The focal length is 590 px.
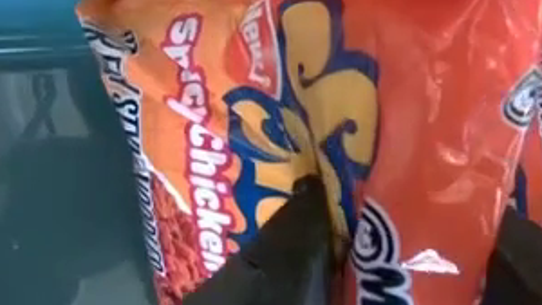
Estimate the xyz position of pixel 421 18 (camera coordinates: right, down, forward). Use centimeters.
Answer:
(2.1, -1.8, 7.9)

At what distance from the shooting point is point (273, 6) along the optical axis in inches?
3.95

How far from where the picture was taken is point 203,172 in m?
0.122

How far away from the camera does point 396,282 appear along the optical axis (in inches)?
3.22

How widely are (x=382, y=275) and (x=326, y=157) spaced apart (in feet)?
0.063

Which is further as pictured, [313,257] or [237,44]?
[237,44]

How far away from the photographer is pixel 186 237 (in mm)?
131

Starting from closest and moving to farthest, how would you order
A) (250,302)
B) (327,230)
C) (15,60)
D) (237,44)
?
(250,302) < (327,230) < (237,44) < (15,60)

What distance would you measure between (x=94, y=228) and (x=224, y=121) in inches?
3.77

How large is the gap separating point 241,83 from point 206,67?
0.033ft

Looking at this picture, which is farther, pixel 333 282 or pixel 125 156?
pixel 125 156

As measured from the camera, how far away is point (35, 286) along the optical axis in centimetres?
18.8

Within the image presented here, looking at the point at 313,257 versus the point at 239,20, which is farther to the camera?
the point at 239,20

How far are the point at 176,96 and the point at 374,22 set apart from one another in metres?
0.052

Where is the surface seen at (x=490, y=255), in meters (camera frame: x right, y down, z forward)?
(0.028, 0.013, 0.076)

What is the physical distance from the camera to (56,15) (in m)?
0.173

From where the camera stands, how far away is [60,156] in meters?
0.191

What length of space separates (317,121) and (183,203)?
0.046m

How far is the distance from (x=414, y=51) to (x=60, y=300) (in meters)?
0.151

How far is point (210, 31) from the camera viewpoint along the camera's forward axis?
114 millimetres

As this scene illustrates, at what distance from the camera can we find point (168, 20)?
12.3cm

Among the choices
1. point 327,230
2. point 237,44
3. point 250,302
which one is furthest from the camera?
point 237,44

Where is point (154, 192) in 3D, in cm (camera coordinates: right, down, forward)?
(-2.6, 0.9, 13.6)
